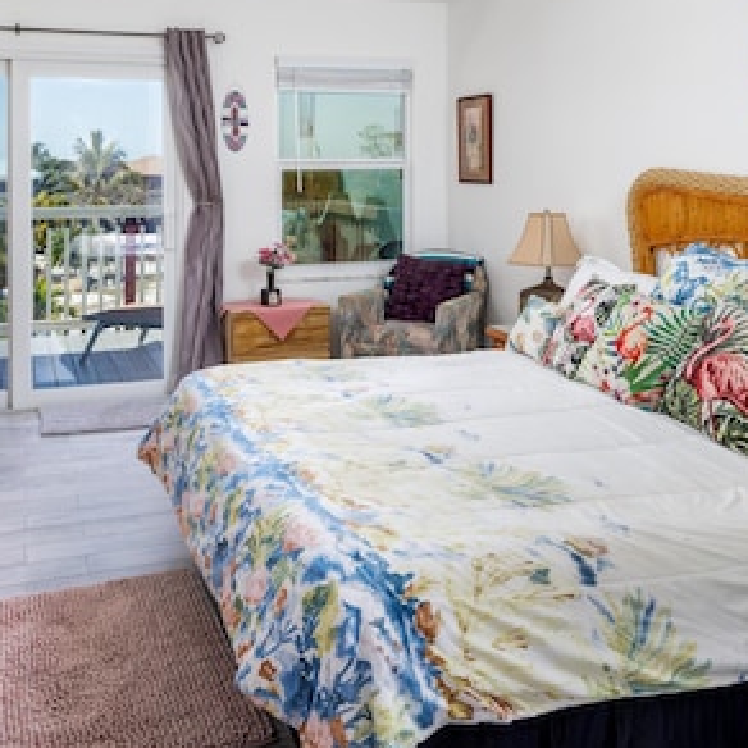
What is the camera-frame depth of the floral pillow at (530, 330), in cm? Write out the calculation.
Edges: (545, 298), (522, 355)
Actual size across the view: about 24.9 cm
Size in pixels = sqrt((545 - 522)^2 + (355 - 298)^2) = 61 px
Focal length: about 880 px
Distance = focal length * actual size / size in pixels = 880 * 24.9 / 61 = 359.2 cm
